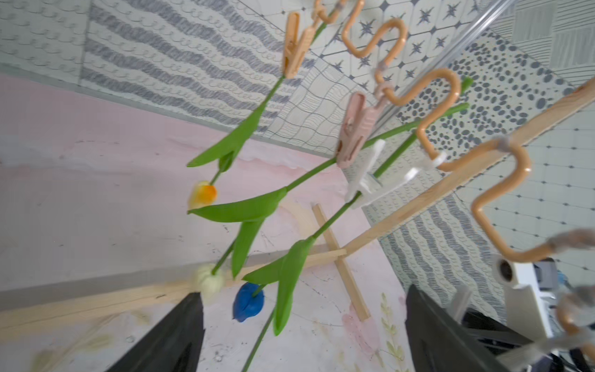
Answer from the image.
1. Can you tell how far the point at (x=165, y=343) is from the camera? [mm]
76
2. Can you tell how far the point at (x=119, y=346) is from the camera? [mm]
287
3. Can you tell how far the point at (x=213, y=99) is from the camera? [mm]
564
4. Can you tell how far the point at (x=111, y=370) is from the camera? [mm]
65
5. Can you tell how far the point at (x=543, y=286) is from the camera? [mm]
239
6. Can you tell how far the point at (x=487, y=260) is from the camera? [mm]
629
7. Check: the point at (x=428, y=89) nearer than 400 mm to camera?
No
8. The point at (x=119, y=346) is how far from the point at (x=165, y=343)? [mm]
295
